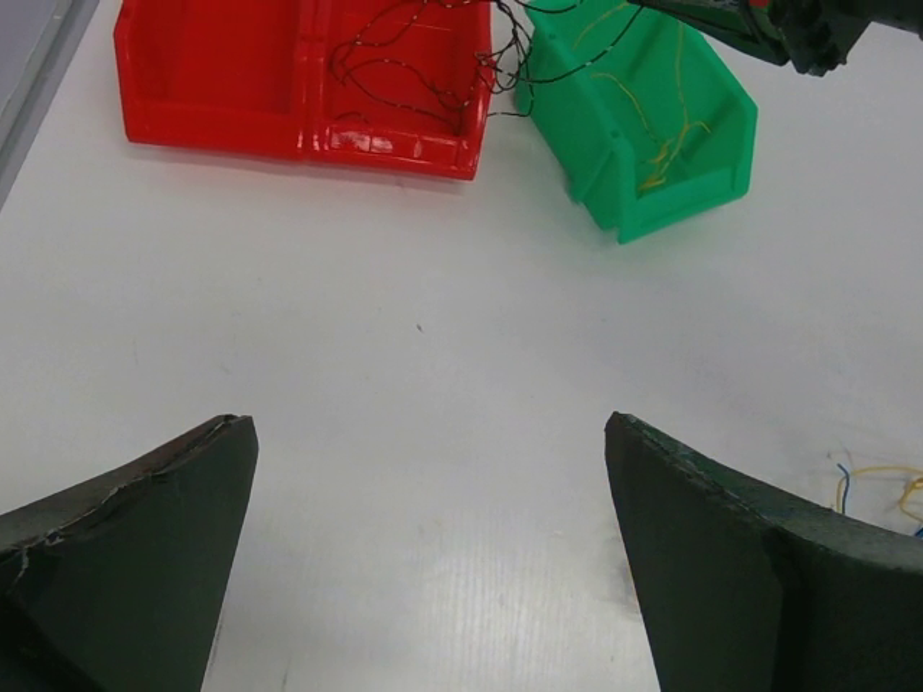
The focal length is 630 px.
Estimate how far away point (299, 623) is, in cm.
35.3
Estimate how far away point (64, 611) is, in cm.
7.4
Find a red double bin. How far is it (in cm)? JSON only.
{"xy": [250, 78], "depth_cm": 47.8}
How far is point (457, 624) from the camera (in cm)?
36.4
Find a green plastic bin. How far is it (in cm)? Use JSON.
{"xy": [628, 193], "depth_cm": 42.6}
